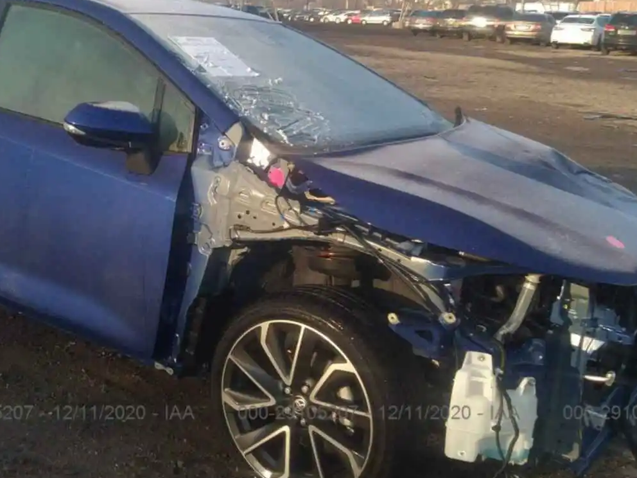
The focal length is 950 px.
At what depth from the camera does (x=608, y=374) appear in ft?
11.4

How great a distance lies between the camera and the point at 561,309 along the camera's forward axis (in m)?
3.28

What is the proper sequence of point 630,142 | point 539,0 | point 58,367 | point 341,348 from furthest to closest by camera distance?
point 539,0, point 630,142, point 58,367, point 341,348

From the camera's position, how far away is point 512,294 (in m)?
3.35

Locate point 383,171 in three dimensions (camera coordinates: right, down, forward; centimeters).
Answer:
(23, -24, 345)

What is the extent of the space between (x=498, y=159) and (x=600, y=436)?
3.89ft

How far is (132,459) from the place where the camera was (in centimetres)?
352

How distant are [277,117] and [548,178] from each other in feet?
3.65

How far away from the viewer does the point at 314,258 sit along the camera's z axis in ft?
10.9

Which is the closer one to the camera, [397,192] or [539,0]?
[397,192]

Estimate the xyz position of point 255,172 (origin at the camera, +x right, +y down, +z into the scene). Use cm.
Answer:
(-22, -23, 335)

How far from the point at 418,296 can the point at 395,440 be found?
468 mm

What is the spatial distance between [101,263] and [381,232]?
111cm

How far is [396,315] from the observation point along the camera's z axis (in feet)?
10.5

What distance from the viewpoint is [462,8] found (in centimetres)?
5247

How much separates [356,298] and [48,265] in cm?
130

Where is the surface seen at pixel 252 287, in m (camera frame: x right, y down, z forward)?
(-0.25, 0.18, 3.54)

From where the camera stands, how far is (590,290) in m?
3.43

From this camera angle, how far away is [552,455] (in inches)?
130

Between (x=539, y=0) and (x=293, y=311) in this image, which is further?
(x=539, y=0)

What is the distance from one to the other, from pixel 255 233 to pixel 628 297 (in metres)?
1.37

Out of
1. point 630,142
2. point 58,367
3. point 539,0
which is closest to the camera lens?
point 58,367
